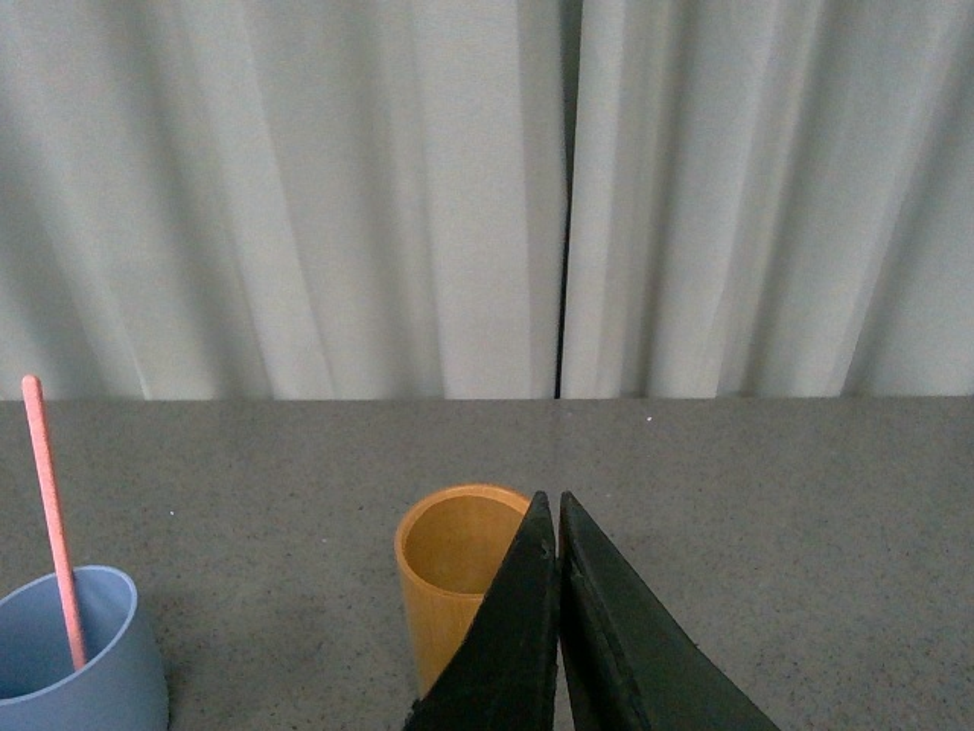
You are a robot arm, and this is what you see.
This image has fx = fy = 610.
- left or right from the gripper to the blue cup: left
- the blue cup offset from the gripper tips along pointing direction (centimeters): 10
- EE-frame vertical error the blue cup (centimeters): 21 down
